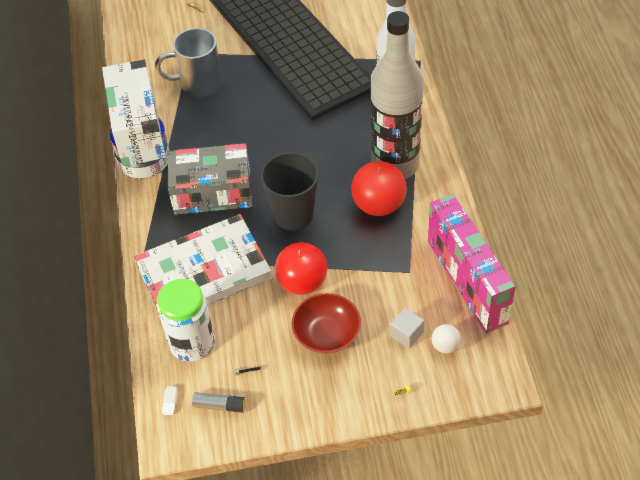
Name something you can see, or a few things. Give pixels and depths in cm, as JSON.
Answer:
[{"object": "box", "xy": [470, 263], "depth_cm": 147.2}, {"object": "ball", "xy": [446, 338], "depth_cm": 147.4}]

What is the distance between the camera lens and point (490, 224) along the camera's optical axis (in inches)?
101.95

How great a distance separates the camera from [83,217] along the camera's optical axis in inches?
104.64

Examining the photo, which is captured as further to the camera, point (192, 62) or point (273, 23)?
point (273, 23)

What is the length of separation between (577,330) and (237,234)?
3.532 ft

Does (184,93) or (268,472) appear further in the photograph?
(268,472)

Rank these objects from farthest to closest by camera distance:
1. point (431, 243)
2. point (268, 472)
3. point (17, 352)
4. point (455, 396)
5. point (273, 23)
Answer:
point (268, 472) → point (273, 23) → point (17, 352) → point (431, 243) → point (455, 396)

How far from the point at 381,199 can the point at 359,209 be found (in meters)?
0.071

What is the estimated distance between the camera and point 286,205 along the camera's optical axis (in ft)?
5.164

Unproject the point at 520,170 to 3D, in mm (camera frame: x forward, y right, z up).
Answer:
(2683, 498, 173)

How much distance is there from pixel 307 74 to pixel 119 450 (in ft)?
3.132

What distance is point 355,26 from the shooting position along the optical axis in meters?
1.897

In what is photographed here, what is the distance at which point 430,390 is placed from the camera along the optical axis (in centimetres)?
147.0

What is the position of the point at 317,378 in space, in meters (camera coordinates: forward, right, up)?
(1.488, -0.003, -0.191)

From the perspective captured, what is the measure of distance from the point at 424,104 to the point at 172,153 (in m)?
0.427

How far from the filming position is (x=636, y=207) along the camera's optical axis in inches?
102.36

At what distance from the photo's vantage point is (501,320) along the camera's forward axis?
1.507 m

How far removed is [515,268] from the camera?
2512 mm
